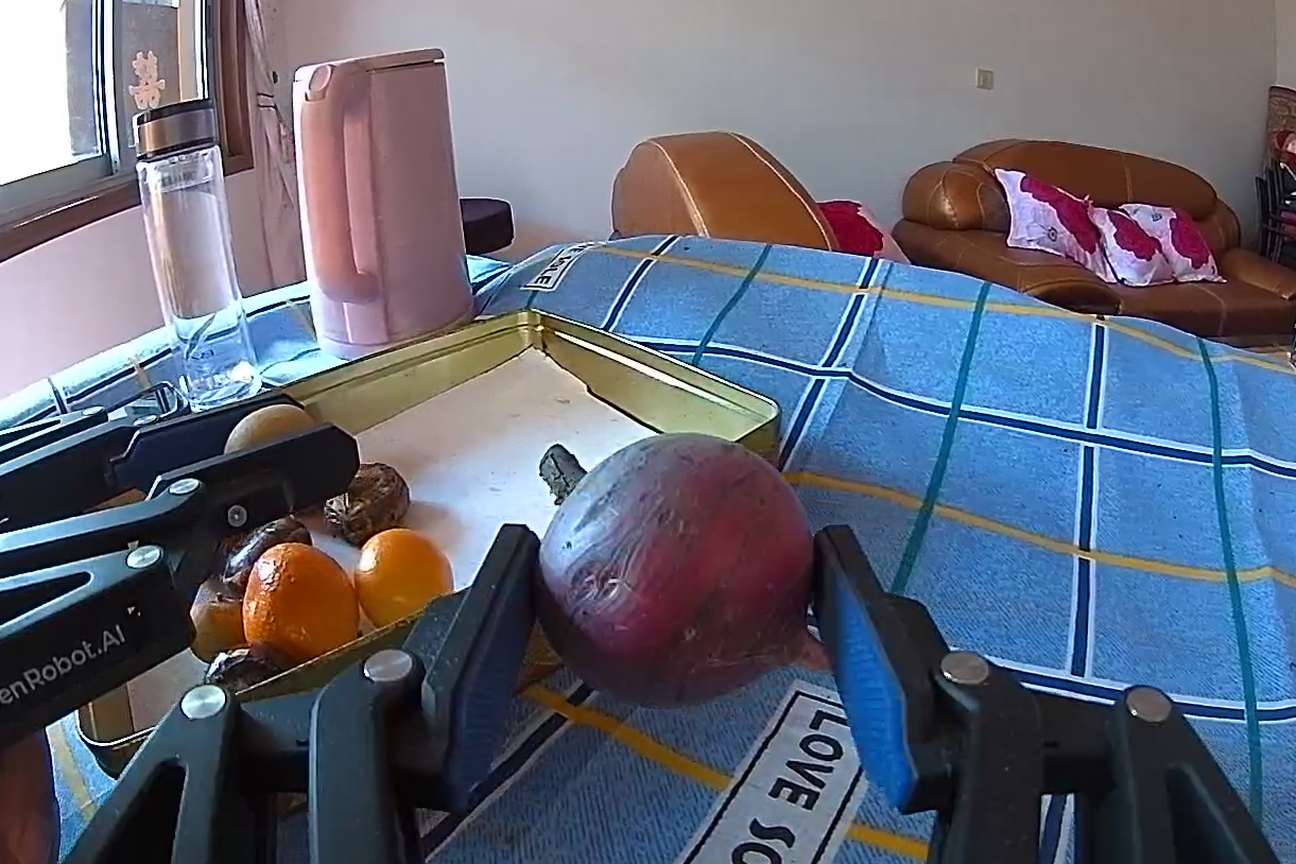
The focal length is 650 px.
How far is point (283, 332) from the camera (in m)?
0.485
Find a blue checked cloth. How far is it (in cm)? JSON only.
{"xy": [1108, 504], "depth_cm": 25.3}
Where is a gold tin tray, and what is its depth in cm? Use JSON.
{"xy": [666, 394], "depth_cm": 32.4}
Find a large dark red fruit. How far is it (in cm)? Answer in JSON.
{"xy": [672, 586], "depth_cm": 9.4}
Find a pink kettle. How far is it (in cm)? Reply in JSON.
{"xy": [377, 174], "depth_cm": 40.3}
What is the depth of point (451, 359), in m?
0.359
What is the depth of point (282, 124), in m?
1.968
